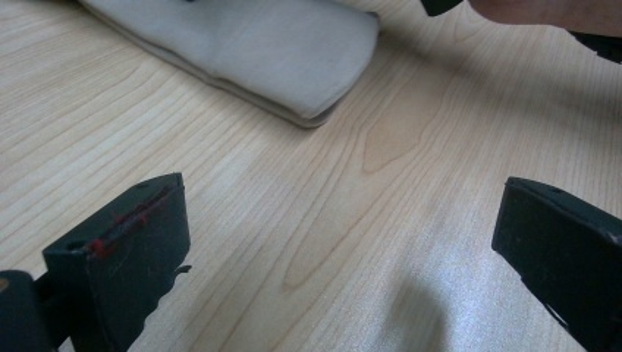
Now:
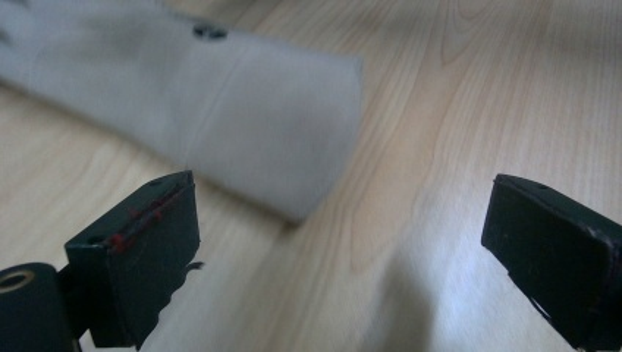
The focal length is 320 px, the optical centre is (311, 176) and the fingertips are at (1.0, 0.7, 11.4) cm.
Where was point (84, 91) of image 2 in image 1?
[140, 15]
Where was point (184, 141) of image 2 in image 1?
[218, 49]
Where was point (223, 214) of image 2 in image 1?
[245, 124]
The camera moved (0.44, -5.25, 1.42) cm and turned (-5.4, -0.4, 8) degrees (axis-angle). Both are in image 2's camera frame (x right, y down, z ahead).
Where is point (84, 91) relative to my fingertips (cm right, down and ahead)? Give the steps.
Match in image 1: (140, 15)
Lens distortion: small
Corrected for the turn = (140, 15) rotated by (5.4, 0.4, -8) degrees = (111, 3)
Parallax in y = 3 − 91 = -88 px
Pixels from centre = 3 − 176 = -173 px
Depth = (focal length × move down − pixels from centre × move ahead) / parallax = (320 × (-5.25) − (-173) × 1.42) / (-88) = (-1680 − (-245.66)) / (-88) = -1434.34 / (-88) = 16.3 cm
Right of the camera = (x − centre x) × depth / focal length = (84 − 311) × 16.3 / 320 = -11.6 cm
Down from the camera = (y − centre y) × depth / focal length = (91 − 176) × 16.3 / 320 = -4.3 cm
Offset = (right, down, depth) − fingertips = (-11.6, -4.3, 16.3) − (1.0, 0.7, 11.4) = (-12.6, -5.0, 4.9) cm
Would the fingertips close on that exact spot? no
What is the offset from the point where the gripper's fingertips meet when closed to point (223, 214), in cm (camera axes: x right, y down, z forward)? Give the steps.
Match in image 1: (245, 124)
Lens distortion: small
Corrected for the turn = (245, 124) rotated by (5.4, 0.4, -8) degrees = (237, 102)
Parallax in y = 102 − 214 = -112 px
Pixels from centre = 102 − 176 = -74 px
Depth = (focal length × move down − pixels from centre × move ahead) / parallax = (320 × (-5.25) − (-74) × 1.42) / (-112) = (-1680 − (-105.08)) / (-112) = -1574.92 / (-112) = 14.1 cm
Right of the camera = (x − centre x) × depth / focal length = (223 − 311) × 14.1 / 320 = -3.9 cm
Down from the camera = (y − centre y) × depth / focal length = (214 − 176) × 14.1 / 320 = 1.7 cm
Offset = (right, down, depth) − fingertips = (-3.9, 1.7, 14.1) − (1.0, 0.7, 11.4) = (-4.9, 1.0, 2.7) cm
Would the fingertips close on that exact spot? no
